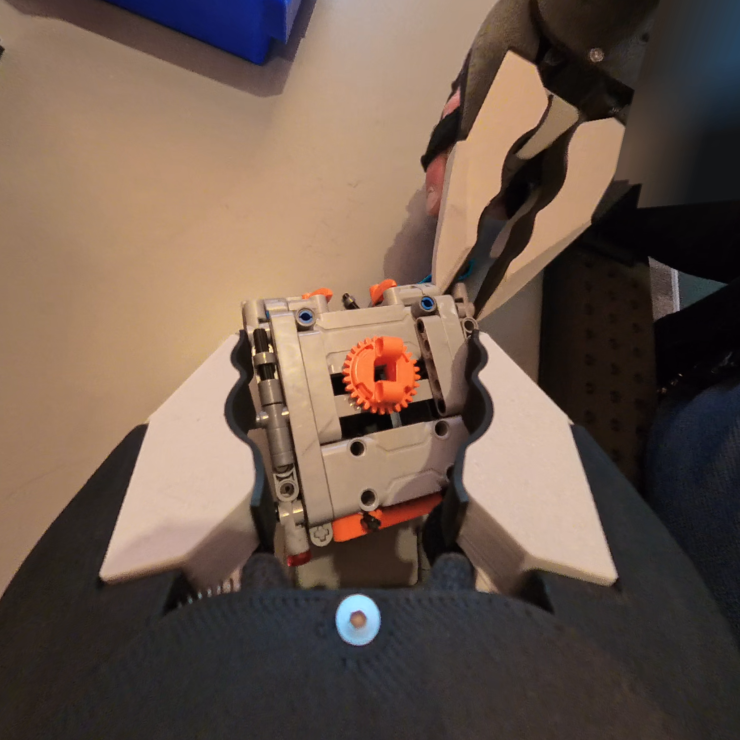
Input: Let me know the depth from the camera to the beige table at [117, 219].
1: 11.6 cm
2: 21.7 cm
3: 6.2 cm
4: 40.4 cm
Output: 2
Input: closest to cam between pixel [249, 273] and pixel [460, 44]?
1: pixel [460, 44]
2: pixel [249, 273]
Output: 2
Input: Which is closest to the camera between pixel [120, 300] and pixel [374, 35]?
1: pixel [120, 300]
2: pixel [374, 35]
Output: 1
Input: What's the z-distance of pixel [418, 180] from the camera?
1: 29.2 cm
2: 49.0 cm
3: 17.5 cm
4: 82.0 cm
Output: 1
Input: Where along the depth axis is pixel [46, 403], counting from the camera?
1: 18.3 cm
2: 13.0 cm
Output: 1
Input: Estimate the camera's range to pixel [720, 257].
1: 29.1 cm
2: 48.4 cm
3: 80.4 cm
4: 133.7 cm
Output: 1
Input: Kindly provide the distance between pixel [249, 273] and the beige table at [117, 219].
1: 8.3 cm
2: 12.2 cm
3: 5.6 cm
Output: 1
